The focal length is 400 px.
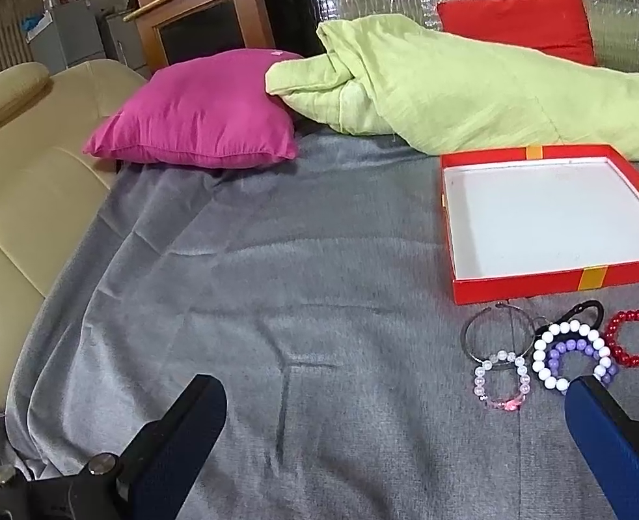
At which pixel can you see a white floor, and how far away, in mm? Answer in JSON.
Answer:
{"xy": [561, 216], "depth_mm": 403}

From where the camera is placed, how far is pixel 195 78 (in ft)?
2.28

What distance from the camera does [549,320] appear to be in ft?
1.01

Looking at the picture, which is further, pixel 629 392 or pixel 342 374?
pixel 342 374

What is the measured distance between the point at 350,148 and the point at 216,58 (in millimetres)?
375

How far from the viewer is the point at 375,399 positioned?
1.011 ft

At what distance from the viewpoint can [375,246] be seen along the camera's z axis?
1.524ft

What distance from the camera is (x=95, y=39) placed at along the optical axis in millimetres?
3445

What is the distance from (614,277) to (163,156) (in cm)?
70.7

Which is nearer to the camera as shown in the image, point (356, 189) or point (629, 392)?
point (629, 392)

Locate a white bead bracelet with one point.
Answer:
(571,341)

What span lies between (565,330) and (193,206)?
0.61 metres

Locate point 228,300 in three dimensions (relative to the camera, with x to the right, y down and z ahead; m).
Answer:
(-0.109, 0.046, 0.464)

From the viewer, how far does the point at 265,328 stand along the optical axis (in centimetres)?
40.6

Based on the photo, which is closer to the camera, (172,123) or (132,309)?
(132,309)

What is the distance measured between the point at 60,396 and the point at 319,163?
0.56 m

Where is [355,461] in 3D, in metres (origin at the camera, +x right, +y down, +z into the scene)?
(0.023, 0.153, 0.278)

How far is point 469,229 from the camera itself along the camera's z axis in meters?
0.44

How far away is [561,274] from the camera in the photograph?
310 millimetres
